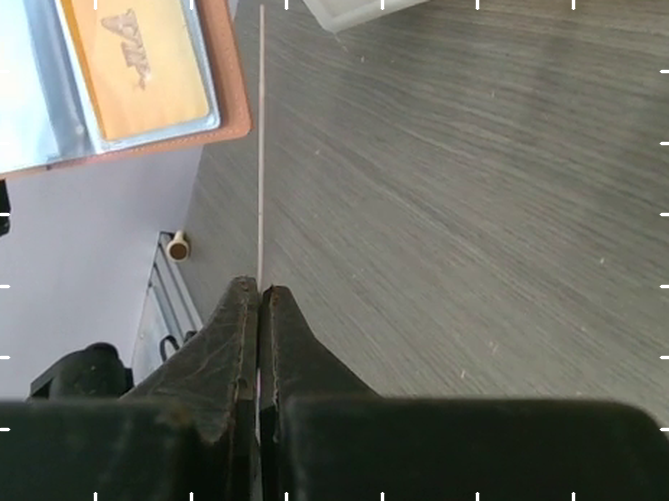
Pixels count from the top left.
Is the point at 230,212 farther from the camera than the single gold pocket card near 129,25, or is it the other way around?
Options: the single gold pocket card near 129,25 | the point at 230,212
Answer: the point at 230,212
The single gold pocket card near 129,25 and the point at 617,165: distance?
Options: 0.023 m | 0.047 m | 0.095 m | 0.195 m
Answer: 0.195 m
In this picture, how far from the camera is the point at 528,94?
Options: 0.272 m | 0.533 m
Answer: 0.272 m
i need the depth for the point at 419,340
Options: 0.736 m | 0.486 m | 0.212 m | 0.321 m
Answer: 0.321 m
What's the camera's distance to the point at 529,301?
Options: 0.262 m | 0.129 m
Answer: 0.262 m
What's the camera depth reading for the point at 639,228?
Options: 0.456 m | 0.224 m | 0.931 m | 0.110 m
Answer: 0.224 m
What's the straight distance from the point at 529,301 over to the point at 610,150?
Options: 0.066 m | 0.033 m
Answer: 0.066 m
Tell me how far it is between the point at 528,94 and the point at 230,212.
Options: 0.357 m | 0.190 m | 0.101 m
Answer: 0.357 m
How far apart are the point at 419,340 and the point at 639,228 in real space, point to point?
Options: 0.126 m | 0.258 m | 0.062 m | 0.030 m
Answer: 0.126 m
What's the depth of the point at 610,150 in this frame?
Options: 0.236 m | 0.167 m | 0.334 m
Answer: 0.236 m
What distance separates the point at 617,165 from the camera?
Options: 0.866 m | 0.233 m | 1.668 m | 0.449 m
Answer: 0.233 m
